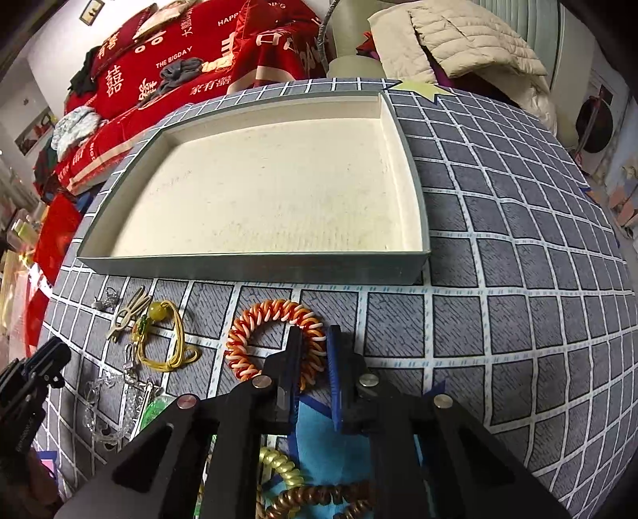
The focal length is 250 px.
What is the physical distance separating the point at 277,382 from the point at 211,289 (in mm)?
103

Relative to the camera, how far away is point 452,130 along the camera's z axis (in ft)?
0.703

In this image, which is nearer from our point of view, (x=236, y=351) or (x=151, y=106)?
(x=236, y=351)

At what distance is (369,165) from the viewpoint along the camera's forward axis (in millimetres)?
191

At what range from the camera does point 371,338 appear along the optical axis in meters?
0.127

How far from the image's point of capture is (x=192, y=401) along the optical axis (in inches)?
2.37

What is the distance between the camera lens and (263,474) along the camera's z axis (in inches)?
3.84

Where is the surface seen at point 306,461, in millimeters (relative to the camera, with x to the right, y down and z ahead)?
(-3, 98, 100)

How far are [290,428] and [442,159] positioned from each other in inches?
9.29

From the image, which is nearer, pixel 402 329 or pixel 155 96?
pixel 402 329

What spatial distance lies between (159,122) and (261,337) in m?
0.494

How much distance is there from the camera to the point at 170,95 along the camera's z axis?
785 mm

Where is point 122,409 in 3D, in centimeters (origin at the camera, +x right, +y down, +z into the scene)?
(-14.2, 10.1, 12.0)

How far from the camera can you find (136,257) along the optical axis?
0.450 ft

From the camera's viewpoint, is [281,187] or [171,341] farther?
[281,187]

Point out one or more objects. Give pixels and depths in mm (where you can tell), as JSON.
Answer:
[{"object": "orange-white coil bracelet", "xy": [271, 339]}, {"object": "empty box", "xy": [255, 268], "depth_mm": 135}]

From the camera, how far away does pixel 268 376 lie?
7.7cm

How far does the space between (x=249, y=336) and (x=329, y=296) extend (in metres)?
0.052
